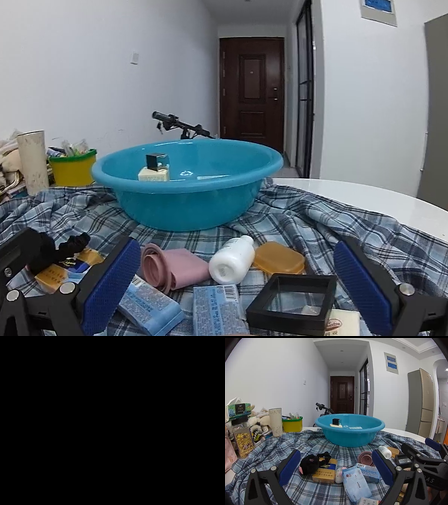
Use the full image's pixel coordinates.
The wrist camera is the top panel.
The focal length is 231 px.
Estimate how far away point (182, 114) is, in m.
2.323
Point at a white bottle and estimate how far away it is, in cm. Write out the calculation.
Position in the image: (231, 259)
Opposite edges: (221, 248), (247, 273)
Size in the image = sqrt((247 - 221)^2 + (273 - 248)^2) = 36 px
Actual size ≈ 3.6 cm
Depth = focal length * actual size / size in the image = 231 * 3.6 / 36 = 23.1 cm
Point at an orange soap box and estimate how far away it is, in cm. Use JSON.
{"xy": [280, 257], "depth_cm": 25.5}
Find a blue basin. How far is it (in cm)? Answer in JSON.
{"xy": [184, 188], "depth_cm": 26.1}
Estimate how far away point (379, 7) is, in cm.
114.1
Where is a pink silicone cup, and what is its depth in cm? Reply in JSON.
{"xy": [169, 268], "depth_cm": 20.4}
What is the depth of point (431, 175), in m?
1.317
